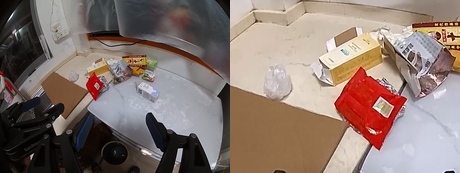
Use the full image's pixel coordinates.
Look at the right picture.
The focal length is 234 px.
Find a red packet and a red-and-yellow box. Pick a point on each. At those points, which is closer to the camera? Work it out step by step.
Red packet: at (371, 106), depth ≈ 36.1 cm
Red-and-yellow box: at (449, 36), depth ≈ 48.2 cm
Comparison: 36.1 < 48.2
Closer to the camera: red packet
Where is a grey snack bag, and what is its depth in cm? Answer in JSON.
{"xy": [421, 59], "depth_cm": 43.6}
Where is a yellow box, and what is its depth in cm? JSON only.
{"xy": [350, 58], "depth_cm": 45.9}
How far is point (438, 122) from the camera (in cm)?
39.3
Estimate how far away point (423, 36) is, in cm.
45.7
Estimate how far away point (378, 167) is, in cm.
34.3
